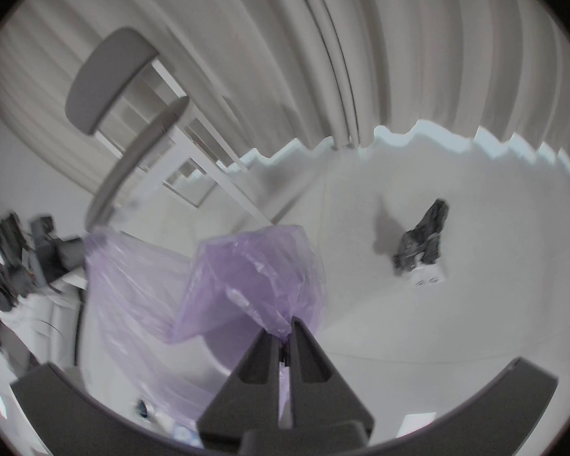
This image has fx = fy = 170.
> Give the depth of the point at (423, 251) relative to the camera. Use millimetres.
262 mm, roughly.
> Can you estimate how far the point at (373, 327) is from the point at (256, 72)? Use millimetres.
I'd say 832 mm.
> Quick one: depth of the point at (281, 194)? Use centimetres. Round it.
Roughly 64 cm.
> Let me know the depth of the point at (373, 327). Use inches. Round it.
Looks like 14 in.
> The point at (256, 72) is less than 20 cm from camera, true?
No
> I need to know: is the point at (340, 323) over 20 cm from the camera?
Yes
